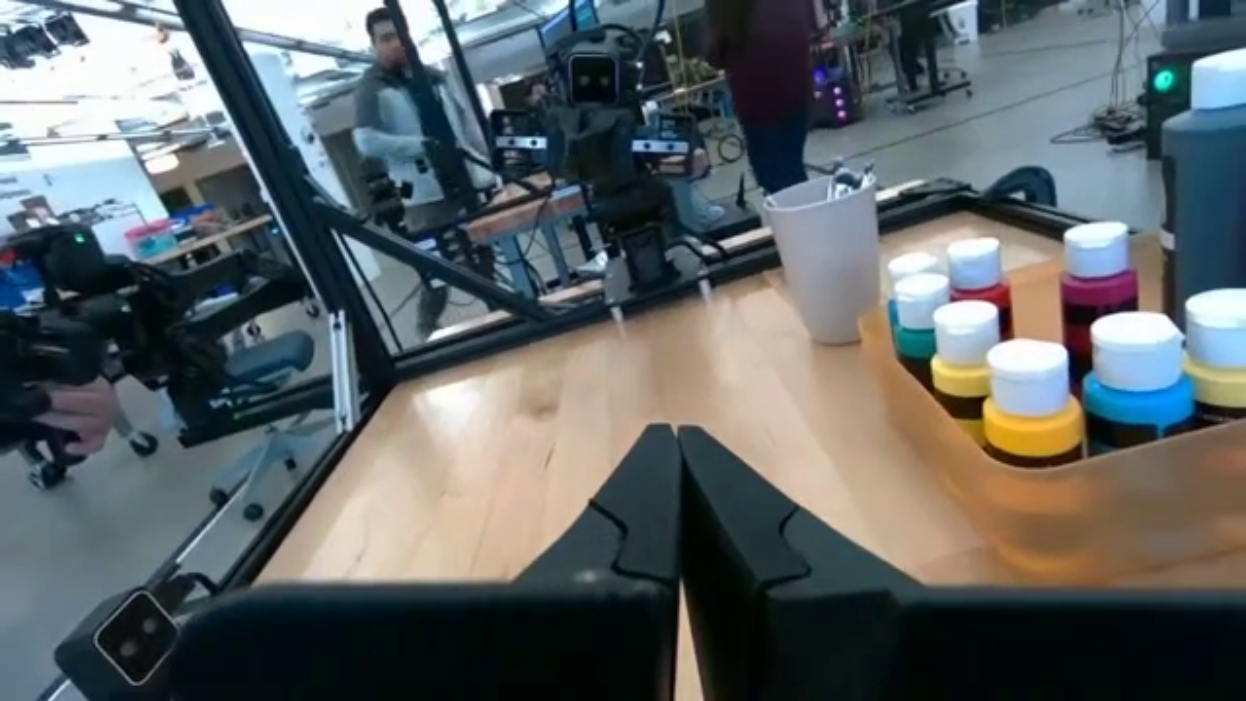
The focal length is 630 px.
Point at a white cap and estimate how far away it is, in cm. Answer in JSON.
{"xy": [1136, 337], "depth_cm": 23.4}
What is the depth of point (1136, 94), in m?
3.874
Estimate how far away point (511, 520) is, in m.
0.436
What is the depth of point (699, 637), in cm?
8.6
